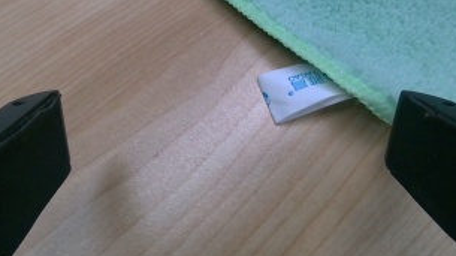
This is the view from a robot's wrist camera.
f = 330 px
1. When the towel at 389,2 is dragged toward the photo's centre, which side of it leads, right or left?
Left
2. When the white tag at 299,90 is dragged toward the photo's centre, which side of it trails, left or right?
Right
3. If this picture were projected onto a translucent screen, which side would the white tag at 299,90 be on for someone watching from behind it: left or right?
Left
